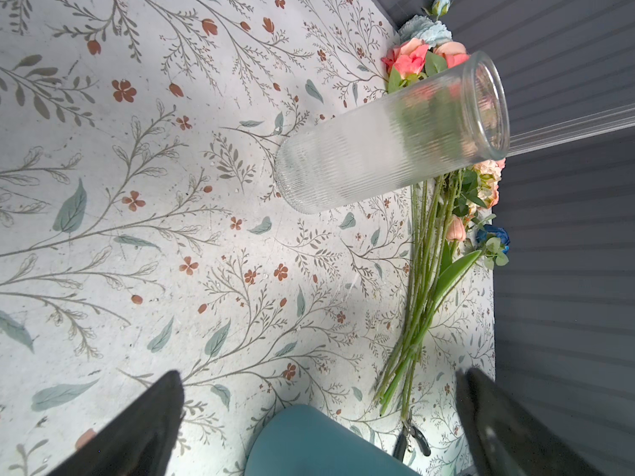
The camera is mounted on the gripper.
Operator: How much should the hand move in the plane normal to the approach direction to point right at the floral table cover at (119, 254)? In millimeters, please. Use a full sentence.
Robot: In the gripper's frame, pointing the fingers straight at the floral table cover at (119, 254) calls for a shift of 145 millimeters to the left and 25 millimeters down.
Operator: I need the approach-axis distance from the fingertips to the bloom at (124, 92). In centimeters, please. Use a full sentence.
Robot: Moving straight along its axis, the tool tip reaches the level of the bloom at (124, 92) after 17.7 centimeters.
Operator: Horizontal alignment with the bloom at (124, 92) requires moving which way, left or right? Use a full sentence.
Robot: The bloom at (124, 92) is positioned to the gripper's left.
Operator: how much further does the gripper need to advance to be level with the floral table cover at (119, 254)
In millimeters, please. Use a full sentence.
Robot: The remaining forward travel before the fingers are even with the floral table cover at (119, 254) is 116 millimeters.
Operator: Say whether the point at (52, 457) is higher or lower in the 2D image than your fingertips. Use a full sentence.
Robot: In the 2D image, the point at (52, 457) appears lower than the fingertips.
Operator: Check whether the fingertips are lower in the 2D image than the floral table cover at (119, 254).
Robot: Yes.
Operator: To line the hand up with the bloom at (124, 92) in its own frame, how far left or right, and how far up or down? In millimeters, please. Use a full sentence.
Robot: To line the gripper up with the bloom at (124, 92) in its own frame, it should move 148 millimeters to the left and 73 millimeters up.
